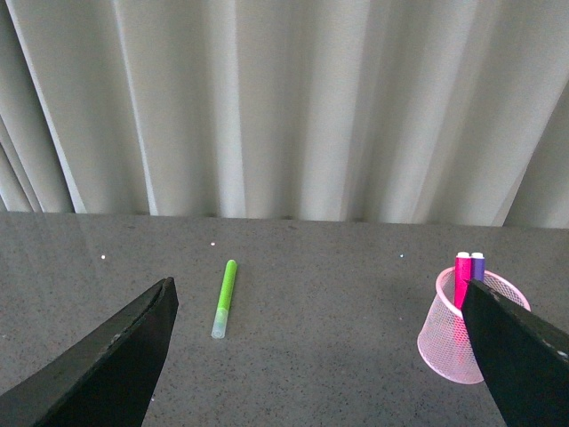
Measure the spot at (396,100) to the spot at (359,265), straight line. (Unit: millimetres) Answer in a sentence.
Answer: A straight line from the spot at (396,100) to the spot at (359,265) would be 271 millimeters long.
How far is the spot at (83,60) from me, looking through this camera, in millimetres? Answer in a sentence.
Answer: The distance between the lens and the spot at (83,60) is 517 millimeters.
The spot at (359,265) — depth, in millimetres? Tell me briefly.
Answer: The spot at (359,265) is at a depth of 554 millimeters.
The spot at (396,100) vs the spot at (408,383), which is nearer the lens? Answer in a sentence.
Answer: Between the spot at (396,100) and the spot at (408,383), the lens is nearest to the spot at (408,383).
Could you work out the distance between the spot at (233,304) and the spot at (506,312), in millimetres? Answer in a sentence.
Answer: The distance from the spot at (233,304) to the spot at (506,312) is 417 millimeters.
